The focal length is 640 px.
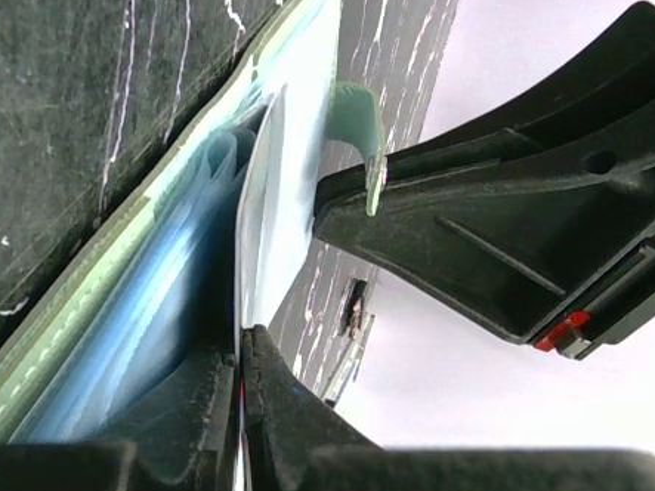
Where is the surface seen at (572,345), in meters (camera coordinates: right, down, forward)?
(0.077, 0.032, 0.213)

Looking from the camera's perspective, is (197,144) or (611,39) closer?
(197,144)

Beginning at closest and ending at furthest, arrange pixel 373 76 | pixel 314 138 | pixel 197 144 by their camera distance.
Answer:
pixel 197 144, pixel 314 138, pixel 373 76

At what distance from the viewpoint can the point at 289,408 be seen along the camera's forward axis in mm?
93

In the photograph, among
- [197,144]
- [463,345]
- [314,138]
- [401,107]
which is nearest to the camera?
[197,144]

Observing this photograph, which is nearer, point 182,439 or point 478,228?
point 182,439

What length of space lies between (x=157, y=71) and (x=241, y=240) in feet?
0.148

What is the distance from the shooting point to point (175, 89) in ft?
0.330

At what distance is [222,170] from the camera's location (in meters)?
0.123

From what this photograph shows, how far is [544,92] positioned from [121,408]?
6.73 inches

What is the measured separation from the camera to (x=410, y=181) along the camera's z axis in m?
0.195

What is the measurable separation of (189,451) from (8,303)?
29 mm

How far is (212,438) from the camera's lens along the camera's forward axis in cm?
8.1

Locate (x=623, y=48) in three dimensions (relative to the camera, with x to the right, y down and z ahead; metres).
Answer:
(0.089, -0.060, 0.206)

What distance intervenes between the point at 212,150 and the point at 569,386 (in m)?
0.706

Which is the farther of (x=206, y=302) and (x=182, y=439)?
(x=206, y=302)

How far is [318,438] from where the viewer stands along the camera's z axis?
82 mm

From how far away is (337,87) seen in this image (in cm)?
18.9

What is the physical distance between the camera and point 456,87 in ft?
2.180

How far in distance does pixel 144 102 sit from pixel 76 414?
0.045 metres

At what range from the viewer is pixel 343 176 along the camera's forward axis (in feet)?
0.659

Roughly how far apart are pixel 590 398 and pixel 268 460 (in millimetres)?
741

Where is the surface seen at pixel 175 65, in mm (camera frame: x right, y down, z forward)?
(-24, -28, 98)
